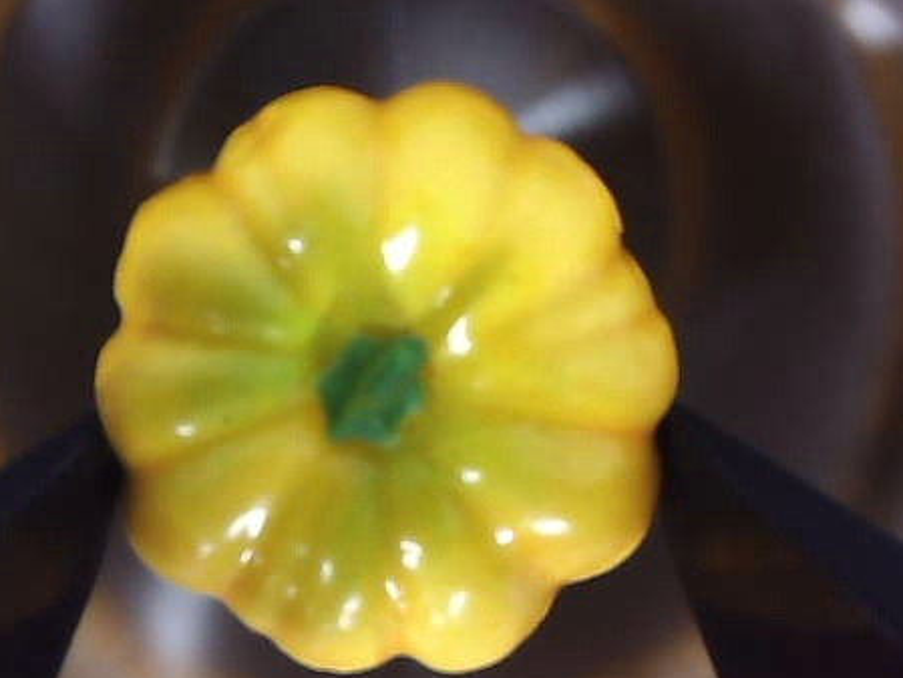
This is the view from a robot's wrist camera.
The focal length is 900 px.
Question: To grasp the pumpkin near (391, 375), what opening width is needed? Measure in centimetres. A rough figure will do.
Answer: 7 cm

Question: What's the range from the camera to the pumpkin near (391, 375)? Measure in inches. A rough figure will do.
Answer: 4 in

